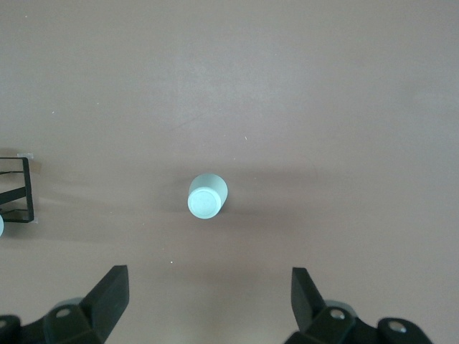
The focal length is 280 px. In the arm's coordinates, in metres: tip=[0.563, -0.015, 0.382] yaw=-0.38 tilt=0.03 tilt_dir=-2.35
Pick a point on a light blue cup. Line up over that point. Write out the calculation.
Light blue cup: pixel (208, 193)
Going straight down, the gripper lands at: (226, 175)
Offset right in the picture ≈ -0.028 m
Offset up in the picture ≈ -0.018 m
Picture right, in the arm's axes = (cos(yaw), sin(yaw)) = (cos(-0.38), sin(-0.38)) = (0.929, -0.371)
Picture up, in the arm's axes = (-sin(yaw), cos(yaw)) = (0.371, 0.929)
Move = offset right × picture right + offset up × picture up = -0.028 × (0.929, -0.371) + (-0.018) × (0.371, 0.929) = (-0.033, -0.006) m
Goal = tip + move = (0.563, -0.015) + (-0.033, -0.006) = (0.530, -0.021) m
Length of the move = √((-0.033)² + (-0.006)²) = 0.034 m
Lined up to begin with (within 0.02 m)? 0.034 ≥ 0.02, so no
